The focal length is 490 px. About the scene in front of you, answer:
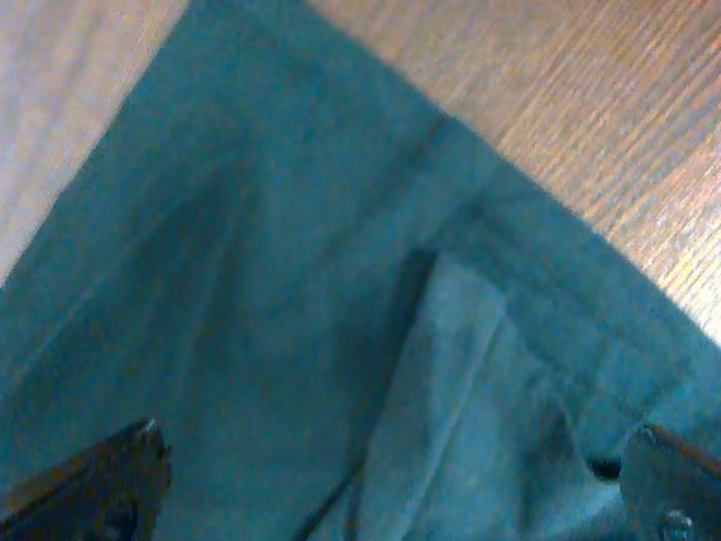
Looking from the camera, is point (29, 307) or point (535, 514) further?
point (29, 307)

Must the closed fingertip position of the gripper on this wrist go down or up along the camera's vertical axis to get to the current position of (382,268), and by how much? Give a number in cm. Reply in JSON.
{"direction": "up", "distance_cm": 3.6}

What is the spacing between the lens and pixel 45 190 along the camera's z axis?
32.5 cm

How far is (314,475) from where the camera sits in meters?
0.238

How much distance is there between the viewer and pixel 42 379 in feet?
1.051

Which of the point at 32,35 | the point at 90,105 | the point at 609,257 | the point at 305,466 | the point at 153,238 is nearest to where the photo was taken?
the point at 609,257

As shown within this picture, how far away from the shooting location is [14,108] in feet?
1.116

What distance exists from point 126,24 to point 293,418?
0.252 m

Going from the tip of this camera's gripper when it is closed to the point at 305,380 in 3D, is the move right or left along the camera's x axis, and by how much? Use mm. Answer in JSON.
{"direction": "left", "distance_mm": 33}

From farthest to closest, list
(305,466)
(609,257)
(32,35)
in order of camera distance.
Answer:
(32,35), (305,466), (609,257)

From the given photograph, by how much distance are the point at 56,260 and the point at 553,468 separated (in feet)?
1.017

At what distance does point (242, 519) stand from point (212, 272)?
129mm

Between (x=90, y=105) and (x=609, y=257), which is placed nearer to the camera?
(x=609, y=257)

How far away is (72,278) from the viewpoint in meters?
0.313

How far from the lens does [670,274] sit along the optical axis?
0.180 m

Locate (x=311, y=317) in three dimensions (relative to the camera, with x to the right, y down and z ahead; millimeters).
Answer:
(-23, 23, 243)

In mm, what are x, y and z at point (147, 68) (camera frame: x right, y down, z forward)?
(-123, -118, 292)

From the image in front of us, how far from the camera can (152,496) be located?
3.65 inches

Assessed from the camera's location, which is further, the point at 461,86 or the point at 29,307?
the point at 29,307

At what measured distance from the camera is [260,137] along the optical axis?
259 mm

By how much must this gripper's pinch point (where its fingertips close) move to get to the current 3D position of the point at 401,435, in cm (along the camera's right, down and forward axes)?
(1.1, 3.5, 11.0)

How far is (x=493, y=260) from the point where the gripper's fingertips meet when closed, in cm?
12.9

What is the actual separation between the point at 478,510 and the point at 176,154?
240 millimetres

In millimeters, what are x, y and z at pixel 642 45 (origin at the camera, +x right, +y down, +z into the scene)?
(113, -90, 186)

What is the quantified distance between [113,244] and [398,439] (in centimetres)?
20.7

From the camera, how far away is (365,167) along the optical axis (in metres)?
0.234

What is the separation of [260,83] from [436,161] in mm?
107
